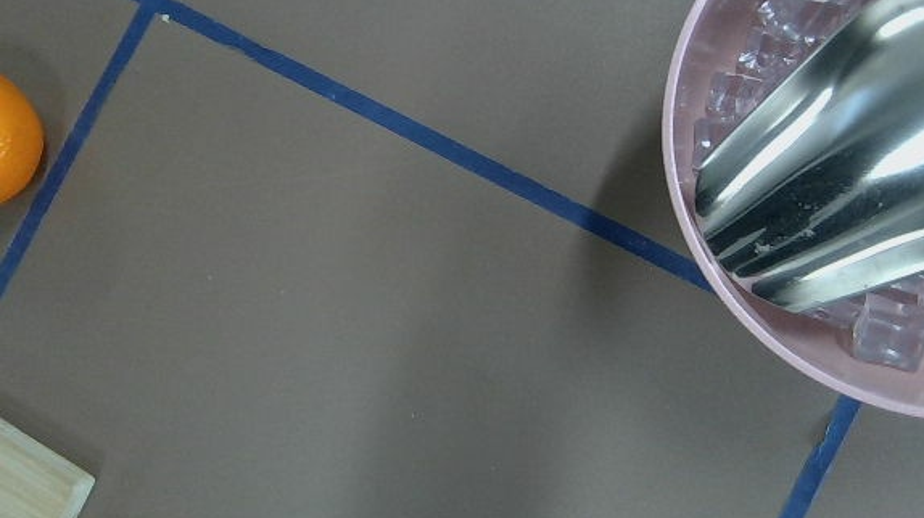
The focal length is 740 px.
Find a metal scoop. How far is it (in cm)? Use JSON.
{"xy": [878, 171], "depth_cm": 28.2}
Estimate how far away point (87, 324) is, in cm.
38.6
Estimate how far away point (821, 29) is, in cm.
31.6
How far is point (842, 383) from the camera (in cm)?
26.1
